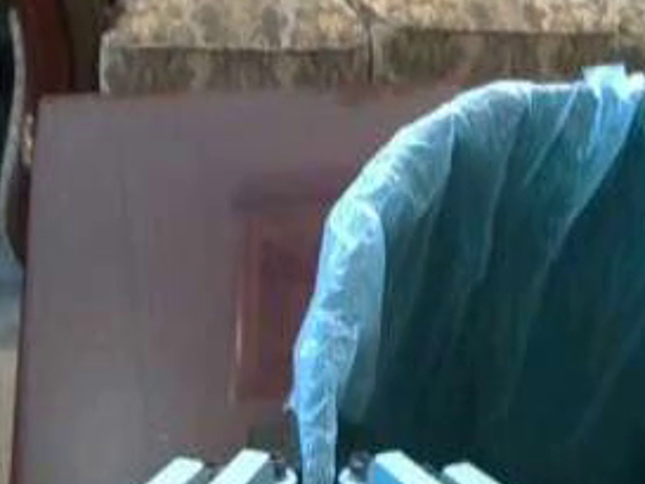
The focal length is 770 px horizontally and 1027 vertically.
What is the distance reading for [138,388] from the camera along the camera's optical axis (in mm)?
617

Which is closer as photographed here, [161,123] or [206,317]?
[206,317]

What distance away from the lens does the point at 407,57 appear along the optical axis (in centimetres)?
151.7

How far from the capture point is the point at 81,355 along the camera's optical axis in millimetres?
653

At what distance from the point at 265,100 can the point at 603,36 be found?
921mm

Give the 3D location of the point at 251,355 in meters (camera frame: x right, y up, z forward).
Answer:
(-0.062, -0.071, 0.657)

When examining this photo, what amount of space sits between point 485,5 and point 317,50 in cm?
36.7

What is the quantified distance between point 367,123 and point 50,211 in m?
0.413

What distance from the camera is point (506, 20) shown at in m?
1.564

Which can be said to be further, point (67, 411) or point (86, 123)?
point (86, 123)

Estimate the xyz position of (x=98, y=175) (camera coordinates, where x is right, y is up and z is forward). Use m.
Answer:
(-0.261, 0.059, 0.871)

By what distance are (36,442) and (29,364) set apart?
0.077 metres

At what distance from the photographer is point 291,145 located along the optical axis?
3.098ft

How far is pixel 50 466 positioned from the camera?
0.565 m

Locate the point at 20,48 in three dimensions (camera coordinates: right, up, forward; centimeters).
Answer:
(-56.0, 27.0, 136.9)

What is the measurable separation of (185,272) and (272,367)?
139mm

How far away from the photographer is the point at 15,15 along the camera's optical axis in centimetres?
134.1

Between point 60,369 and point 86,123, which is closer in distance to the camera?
point 60,369

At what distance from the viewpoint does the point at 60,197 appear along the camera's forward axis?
2.762ft

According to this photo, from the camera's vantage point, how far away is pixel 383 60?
1520mm

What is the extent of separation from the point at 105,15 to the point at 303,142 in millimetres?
648
